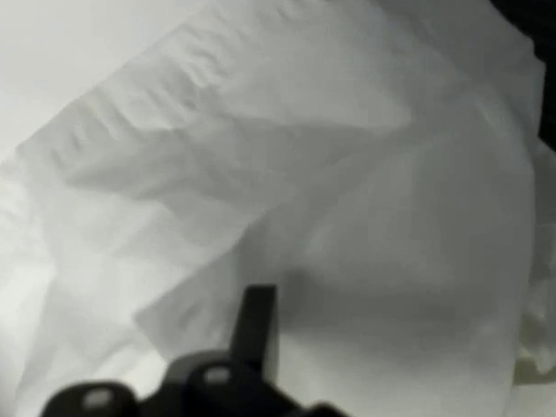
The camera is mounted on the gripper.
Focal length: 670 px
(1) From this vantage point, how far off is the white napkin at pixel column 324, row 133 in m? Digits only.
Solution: 0.184
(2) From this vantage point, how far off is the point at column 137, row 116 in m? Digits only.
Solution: 0.198
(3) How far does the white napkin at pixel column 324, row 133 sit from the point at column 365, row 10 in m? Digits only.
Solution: 0.038
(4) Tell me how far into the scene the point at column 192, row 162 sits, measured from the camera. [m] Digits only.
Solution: 0.187
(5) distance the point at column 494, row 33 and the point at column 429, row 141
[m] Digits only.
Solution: 0.044
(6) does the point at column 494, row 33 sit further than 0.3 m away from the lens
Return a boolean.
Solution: false
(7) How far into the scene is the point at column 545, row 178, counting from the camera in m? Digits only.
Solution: 0.201
